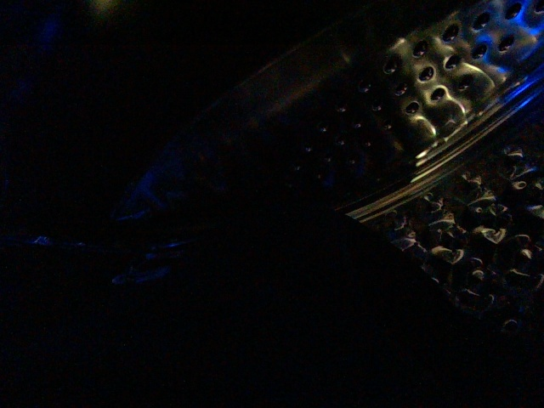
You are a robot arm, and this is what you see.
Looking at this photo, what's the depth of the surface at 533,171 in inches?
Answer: From the lens, the surface at 533,171 is about 9.1 in away.
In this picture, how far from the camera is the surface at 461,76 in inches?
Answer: Measured from the camera, the surface at 461,76 is 9.0 in away.
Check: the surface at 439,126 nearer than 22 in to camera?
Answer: yes
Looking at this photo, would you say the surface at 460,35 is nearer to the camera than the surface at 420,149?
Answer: yes
